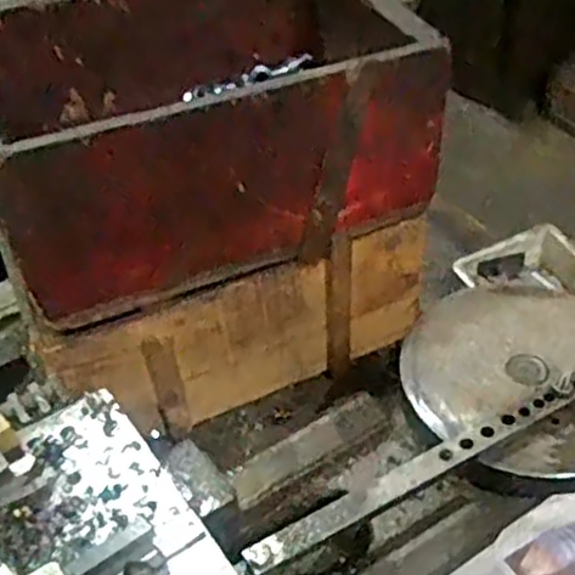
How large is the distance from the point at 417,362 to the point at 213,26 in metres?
0.413

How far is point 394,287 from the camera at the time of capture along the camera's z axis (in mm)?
748

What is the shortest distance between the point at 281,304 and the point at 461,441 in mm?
225

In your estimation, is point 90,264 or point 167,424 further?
point 167,424

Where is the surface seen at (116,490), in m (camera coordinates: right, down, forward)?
(-0.104, 0.123, 0.469)

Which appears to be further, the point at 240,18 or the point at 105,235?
the point at 240,18

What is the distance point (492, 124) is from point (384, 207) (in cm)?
181.9

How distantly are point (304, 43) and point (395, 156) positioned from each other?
214mm

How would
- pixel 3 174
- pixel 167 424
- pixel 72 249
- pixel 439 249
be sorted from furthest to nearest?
pixel 439 249
pixel 167 424
pixel 72 249
pixel 3 174

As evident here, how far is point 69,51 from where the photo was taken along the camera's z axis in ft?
2.397

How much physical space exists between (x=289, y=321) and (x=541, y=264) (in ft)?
1.073

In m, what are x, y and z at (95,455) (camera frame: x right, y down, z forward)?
(-0.122, 0.106, 0.490)

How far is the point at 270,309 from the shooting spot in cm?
69.2

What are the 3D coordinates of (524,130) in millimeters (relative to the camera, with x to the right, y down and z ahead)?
(723, -474, 2437)

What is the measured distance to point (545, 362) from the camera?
595 mm

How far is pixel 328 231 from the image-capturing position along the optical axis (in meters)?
0.664

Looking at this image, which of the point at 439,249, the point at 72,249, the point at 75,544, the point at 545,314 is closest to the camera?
the point at 75,544

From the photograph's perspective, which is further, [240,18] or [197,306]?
[240,18]

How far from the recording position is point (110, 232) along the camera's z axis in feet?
1.904

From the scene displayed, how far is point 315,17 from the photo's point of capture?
0.781 m

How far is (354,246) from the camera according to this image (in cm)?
69.2

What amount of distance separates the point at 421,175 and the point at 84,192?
287 mm

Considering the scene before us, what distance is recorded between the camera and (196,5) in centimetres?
78.4
